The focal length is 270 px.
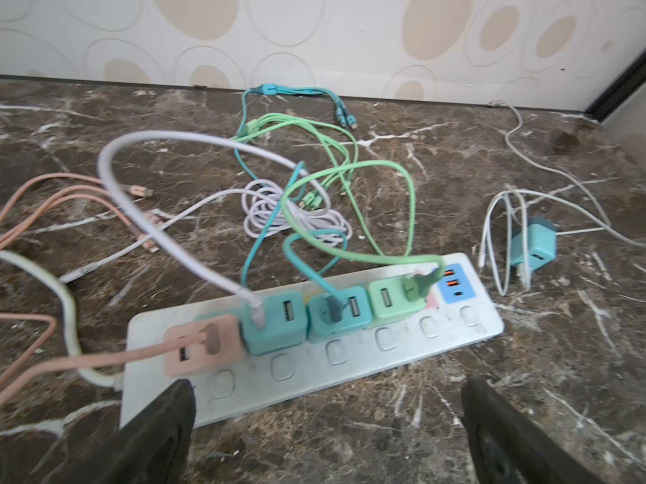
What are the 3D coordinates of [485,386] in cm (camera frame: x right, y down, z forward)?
(5.2, 4.3, 8.5)

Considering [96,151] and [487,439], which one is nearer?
[487,439]

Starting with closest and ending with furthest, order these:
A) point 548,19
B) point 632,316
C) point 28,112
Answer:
point 632,316, point 28,112, point 548,19

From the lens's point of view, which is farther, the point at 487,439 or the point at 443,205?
the point at 443,205

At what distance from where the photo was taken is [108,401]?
7.79 inches

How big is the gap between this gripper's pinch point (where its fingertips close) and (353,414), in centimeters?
14.6

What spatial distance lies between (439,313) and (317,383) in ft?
0.393

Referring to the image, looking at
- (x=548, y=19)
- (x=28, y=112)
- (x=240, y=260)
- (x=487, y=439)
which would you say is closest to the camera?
(x=487, y=439)

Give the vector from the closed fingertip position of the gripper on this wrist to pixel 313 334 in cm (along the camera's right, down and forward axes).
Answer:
(-0.8, 0.7, 8.5)

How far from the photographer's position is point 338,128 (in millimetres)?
385

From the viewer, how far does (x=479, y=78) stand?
1.586 feet

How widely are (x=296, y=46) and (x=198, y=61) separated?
5.69 inches

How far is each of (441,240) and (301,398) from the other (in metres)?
0.220

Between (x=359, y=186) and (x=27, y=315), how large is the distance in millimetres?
325

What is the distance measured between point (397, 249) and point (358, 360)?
0.134 meters

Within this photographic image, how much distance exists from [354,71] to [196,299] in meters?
0.403

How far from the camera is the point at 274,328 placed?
166 millimetres

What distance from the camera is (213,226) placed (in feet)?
0.923

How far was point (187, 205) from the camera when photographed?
29.0 centimetres

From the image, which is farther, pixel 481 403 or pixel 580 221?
pixel 580 221

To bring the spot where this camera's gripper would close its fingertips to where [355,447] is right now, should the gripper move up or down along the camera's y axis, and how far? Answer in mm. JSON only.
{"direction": "down", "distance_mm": 95}

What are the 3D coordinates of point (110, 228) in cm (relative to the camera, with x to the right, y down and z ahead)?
(-20.5, -1.2, 26.4)

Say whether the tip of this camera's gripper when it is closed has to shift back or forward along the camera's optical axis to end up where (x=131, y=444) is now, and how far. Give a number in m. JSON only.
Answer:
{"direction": "back", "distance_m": 0.027}

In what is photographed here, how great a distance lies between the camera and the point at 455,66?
0.462 m

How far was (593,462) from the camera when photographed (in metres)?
0.221

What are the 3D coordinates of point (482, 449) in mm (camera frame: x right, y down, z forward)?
(49, 60, 82)

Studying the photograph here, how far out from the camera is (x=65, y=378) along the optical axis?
0.201m
